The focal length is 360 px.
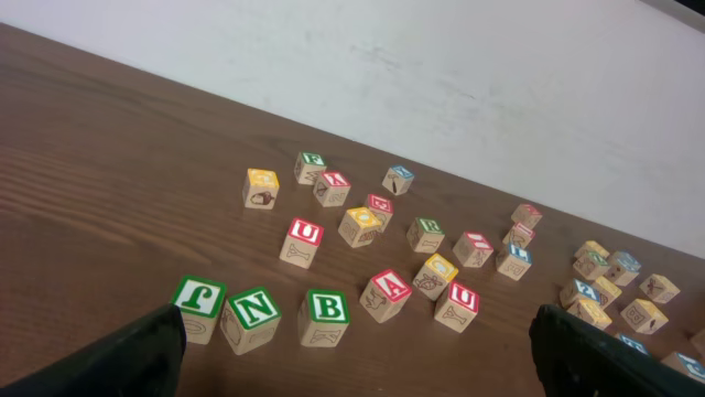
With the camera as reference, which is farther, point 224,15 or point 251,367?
point 224,15

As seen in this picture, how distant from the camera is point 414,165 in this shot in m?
0.632

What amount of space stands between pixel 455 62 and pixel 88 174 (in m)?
0.505

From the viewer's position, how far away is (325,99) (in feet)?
1.921

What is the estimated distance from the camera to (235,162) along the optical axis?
43.5 centimetres

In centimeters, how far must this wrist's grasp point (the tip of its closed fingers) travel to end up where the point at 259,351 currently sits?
18.8

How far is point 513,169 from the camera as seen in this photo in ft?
2.196

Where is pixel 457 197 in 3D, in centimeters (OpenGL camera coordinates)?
(16.9, 0.2, -59.0)

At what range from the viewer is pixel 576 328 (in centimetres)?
8.0

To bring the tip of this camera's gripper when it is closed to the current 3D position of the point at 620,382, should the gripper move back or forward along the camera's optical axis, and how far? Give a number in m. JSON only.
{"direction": "back", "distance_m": 0.029}

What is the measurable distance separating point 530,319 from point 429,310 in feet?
0.448

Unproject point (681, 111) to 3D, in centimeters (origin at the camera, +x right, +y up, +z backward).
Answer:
(57.3, 15.3, -62.2)

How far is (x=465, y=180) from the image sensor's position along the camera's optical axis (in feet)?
2.191

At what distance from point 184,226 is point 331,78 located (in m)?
0.347

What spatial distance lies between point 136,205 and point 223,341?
0.517 feet

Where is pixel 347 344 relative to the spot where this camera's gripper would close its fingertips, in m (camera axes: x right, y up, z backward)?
(-0.005, -0.082, -0.190)

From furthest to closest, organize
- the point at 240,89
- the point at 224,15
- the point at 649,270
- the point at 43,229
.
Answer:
the point at 649,270
the point at 240,89
the point at 224,15
the point at 43,229

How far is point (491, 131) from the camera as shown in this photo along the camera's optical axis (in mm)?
627

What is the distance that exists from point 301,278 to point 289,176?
0.551 feet

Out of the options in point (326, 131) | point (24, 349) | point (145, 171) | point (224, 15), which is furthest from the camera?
point (326, 131)

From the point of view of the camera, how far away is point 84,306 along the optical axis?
0.234 metres

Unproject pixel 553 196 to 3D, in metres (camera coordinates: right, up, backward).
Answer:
(0.395, 0.004, -0.709)

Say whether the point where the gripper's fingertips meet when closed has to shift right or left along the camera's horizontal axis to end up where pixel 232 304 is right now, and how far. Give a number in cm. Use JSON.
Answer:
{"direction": "left", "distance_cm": 8.1}

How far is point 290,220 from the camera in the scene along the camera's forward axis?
1.262ft

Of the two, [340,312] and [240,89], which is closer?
[340,312]

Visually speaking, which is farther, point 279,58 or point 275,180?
point 279,58

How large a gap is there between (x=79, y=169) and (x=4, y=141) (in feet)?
0.224
